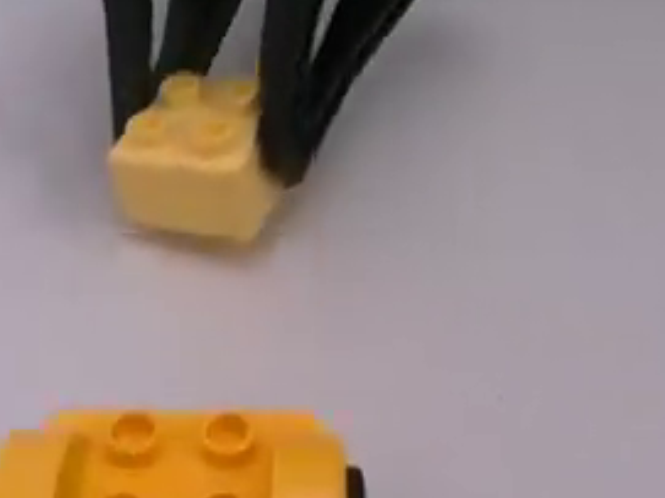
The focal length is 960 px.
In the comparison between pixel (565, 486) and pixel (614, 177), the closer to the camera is pixel (565, 486).
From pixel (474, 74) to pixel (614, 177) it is 5.7 cm.
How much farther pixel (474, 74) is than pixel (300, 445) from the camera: 13.5 cm.
